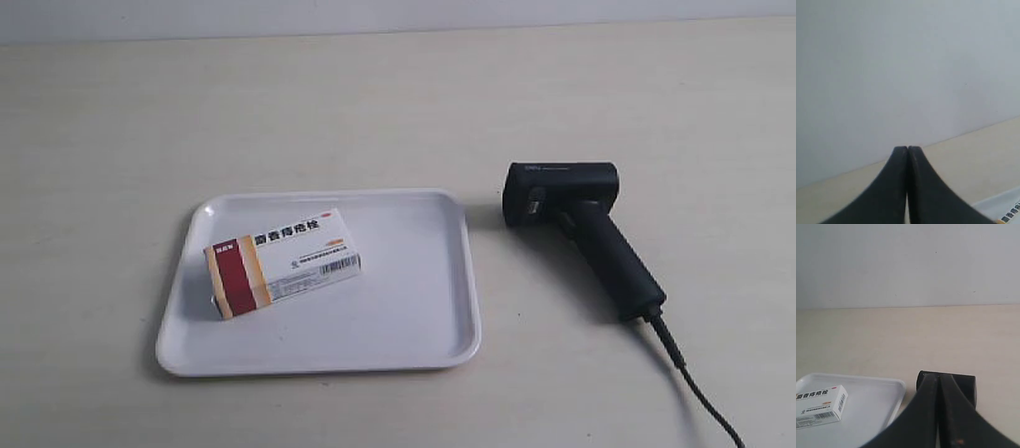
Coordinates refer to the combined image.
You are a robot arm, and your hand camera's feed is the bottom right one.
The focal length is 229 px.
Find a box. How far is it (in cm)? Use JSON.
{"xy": [817, 407], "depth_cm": 40.7}
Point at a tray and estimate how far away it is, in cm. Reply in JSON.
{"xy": [877, 399], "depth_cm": 44.4}
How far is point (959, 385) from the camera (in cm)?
35.4
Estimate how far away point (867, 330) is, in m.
0.67
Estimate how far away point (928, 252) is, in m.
0.62
